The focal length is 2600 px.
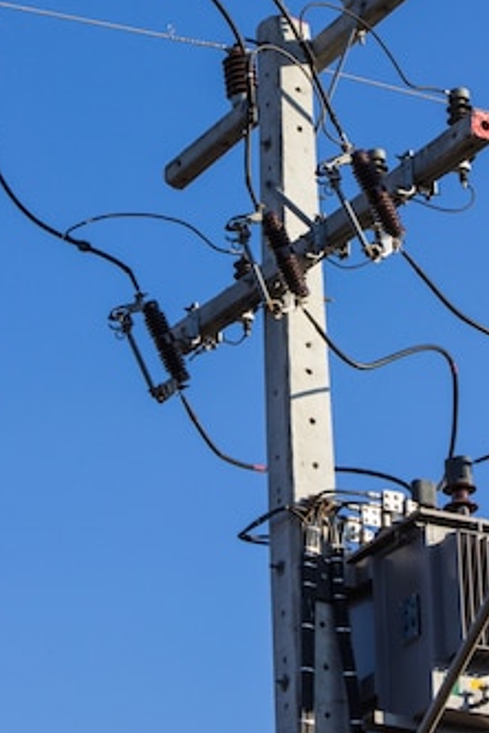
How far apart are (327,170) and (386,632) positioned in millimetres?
2705

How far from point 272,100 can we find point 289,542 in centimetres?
274

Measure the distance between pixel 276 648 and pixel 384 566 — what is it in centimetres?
69

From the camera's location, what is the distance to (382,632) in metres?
13.1

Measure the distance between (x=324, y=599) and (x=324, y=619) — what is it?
0.11m

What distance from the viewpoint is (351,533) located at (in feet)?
44.2

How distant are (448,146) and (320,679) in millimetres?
2808

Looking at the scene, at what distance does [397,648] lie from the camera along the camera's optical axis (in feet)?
42.8

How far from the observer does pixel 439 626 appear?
12.9m

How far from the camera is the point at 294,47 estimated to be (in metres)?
14.7

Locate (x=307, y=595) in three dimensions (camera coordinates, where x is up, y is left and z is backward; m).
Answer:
(-1.16, -0.32, -13.19)

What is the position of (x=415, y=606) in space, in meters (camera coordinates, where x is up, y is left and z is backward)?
(-1.20, -0.85, -13.01)

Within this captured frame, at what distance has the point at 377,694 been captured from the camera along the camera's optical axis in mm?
12962

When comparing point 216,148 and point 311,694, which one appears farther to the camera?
point 216,148

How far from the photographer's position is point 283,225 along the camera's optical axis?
14.1m

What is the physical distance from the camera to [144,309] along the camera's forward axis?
14778 millimetres

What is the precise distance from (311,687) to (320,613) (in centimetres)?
46

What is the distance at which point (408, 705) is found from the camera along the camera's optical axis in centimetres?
1284

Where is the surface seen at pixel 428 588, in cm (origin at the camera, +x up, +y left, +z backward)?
(-111, -92, -1297)
